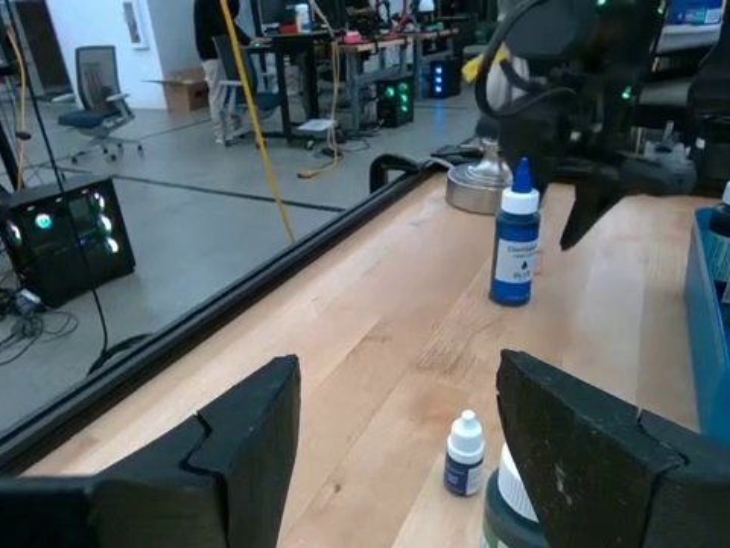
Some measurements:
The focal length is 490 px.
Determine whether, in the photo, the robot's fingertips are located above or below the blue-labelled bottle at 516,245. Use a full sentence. The robot's fingertips appear below the blue-labelled bottle at 516,245 in the photo.
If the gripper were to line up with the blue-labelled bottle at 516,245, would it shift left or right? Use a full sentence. From the hand's current position, the blue-labelled bottle at 516,245 is to the right.
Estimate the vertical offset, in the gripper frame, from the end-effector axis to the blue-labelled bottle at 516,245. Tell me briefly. Go 5.2 centimeters down.
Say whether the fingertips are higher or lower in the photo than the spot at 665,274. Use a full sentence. The fingertips are lower in the photo.
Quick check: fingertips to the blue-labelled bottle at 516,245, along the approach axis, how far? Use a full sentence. For the fingertips to be even with the blue-labelled bottle at 516,245, the arm must advance 27.5 centimeters.
